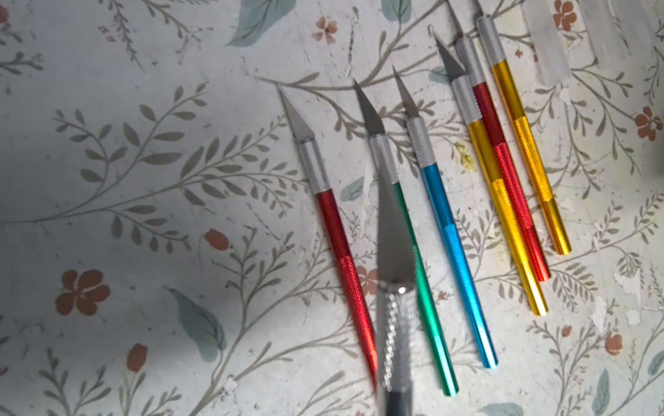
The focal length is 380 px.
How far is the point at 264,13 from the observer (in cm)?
16.3

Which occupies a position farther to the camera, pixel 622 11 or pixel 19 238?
pixel 622 11

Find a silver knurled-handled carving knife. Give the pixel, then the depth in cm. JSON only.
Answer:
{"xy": [395, 341], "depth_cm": 7.4}

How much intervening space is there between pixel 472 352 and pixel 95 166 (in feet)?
0.559

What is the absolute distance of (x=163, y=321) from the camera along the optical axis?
0.155 meters

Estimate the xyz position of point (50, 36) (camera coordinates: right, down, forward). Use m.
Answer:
(-0.096, -0.056, 0.153)

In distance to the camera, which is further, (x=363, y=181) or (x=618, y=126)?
(x=618, y=126)

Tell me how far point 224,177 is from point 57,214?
56mm

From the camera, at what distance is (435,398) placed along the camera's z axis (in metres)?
0.168

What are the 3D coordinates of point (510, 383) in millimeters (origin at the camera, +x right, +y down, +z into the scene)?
(88, 81, 174)

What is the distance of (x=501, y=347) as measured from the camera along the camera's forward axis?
17.4cm

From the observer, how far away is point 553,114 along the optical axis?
18.1 centimetres

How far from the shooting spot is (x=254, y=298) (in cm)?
15.9

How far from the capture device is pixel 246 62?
0.161 m

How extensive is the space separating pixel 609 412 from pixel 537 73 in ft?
0.568

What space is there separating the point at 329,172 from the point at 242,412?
9.7 centimetres

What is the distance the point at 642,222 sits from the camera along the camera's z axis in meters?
0.188
